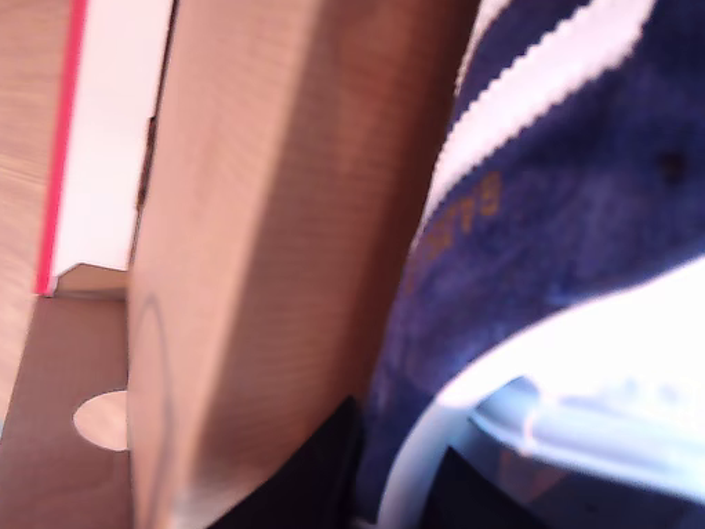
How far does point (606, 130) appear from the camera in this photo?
72 mm

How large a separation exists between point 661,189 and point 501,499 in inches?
1.86

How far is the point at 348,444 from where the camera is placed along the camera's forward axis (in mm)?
106

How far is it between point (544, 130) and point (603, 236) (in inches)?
0.65

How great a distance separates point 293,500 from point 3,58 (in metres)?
0.42

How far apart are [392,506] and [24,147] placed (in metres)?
0.39

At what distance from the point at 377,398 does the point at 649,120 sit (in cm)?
5.3

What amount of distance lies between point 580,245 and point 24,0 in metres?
0.42

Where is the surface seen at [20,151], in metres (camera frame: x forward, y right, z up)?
(0.405, -0.210, 0.071)

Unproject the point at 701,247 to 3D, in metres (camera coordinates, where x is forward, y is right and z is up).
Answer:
(0.063, 0.035, 0.002)

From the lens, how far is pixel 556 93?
78mm

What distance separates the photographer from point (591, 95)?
0.07 m

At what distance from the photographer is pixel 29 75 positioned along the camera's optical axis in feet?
1.29

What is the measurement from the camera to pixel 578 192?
7.4 cm

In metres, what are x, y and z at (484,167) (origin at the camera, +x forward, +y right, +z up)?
(0.086, 0.018, 0.013)

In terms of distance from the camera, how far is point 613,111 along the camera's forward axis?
0.07 metres

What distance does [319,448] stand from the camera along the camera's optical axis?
0.10 m

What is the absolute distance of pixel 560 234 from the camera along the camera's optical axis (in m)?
0.07

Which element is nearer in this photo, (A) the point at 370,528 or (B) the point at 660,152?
(B) the point at 660,152
